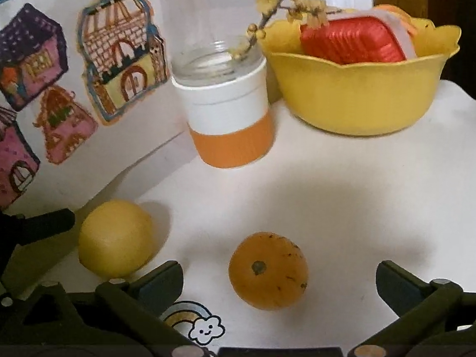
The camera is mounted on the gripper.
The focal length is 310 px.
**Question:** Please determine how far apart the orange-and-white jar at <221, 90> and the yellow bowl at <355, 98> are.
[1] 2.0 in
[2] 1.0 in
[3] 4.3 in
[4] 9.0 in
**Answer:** [3] 4.3 in

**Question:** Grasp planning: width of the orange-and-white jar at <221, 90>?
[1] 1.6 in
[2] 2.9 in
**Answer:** [2] 2.9 in

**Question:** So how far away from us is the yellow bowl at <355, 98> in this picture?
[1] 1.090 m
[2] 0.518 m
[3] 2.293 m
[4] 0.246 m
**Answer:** [4] 0.246 m

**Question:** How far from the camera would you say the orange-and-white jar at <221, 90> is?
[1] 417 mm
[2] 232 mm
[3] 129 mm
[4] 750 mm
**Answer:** [2] 232 mm

